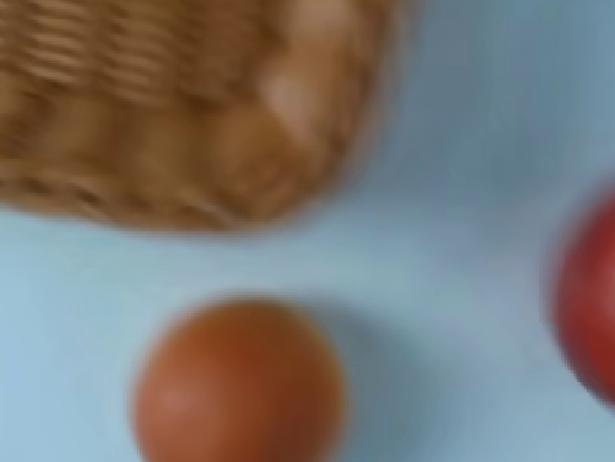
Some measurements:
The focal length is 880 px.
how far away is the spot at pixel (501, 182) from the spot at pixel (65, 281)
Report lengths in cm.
14.7 centimeters

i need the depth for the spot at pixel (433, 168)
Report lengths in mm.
284 millimeters

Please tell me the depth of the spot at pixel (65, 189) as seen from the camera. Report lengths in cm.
22.3 centimeters

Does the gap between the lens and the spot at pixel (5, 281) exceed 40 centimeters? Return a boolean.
false

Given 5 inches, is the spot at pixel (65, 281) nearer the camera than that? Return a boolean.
false

